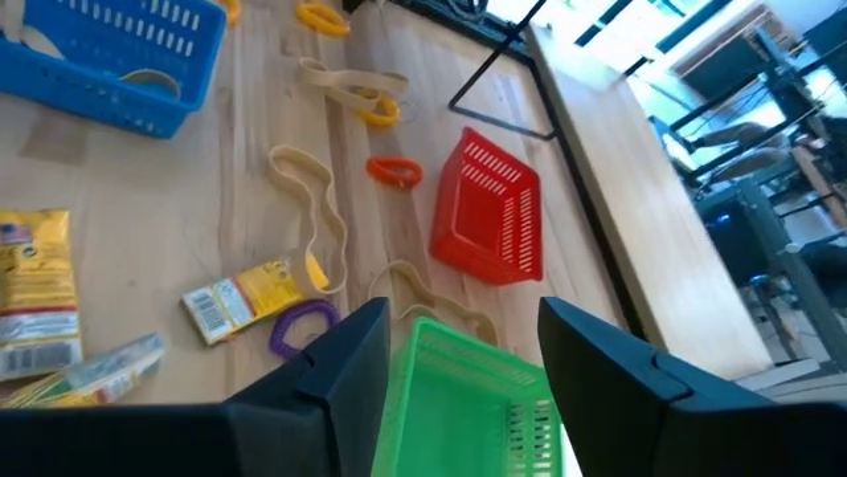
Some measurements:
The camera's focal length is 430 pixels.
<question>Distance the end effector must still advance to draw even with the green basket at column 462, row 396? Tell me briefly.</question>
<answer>Around 8.1 inches to go.</answer>
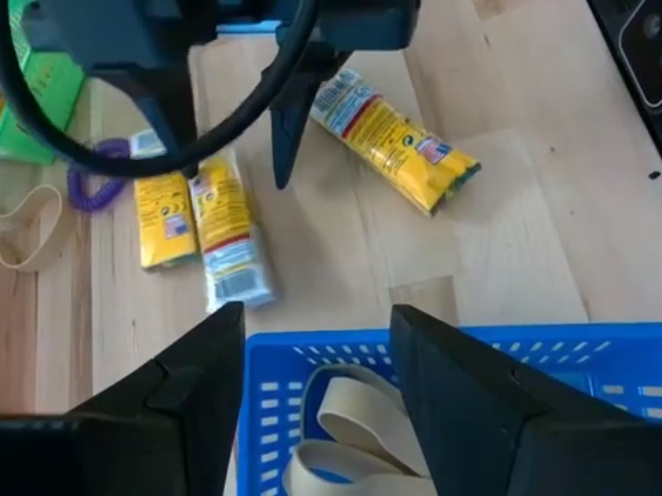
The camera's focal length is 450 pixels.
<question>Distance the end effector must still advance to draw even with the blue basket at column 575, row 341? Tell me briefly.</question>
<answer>Around 1.4 inches to go.</answer>
